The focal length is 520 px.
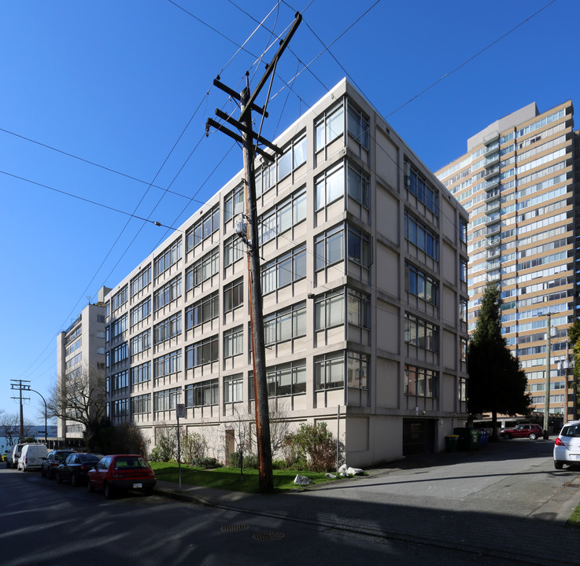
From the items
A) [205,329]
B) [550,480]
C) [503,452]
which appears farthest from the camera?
[205,329]

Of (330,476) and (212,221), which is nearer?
(330,476)

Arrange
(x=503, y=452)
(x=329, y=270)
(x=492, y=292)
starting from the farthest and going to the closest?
(x=492, y=292), (x=503, y=452), (x=329, y=270)

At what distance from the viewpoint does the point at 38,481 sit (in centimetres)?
2842

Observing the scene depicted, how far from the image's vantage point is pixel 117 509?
48.4 feet

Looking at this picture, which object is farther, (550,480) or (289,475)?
(289,475)

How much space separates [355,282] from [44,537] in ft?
51.2

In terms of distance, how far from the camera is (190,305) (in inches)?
1523

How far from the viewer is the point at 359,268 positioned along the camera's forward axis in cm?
2398

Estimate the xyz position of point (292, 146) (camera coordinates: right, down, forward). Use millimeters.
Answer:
(124, -7188, 27328)

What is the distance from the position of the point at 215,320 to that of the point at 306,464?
14.6 meters

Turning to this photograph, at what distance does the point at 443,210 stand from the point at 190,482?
78.6 ft

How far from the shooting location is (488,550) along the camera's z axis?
7.92 m

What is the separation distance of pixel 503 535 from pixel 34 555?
809 cm

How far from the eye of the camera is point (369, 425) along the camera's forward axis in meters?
23.6

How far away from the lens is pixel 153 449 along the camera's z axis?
127ft

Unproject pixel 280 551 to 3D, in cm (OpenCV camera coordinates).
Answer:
(-16, 444, 857)

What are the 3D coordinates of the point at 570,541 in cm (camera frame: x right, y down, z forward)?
(437, 403, 809)

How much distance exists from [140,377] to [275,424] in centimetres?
2819

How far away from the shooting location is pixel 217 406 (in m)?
32.9

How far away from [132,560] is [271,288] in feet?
65.4

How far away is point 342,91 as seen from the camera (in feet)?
78.3

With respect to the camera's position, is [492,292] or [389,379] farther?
[492,292]
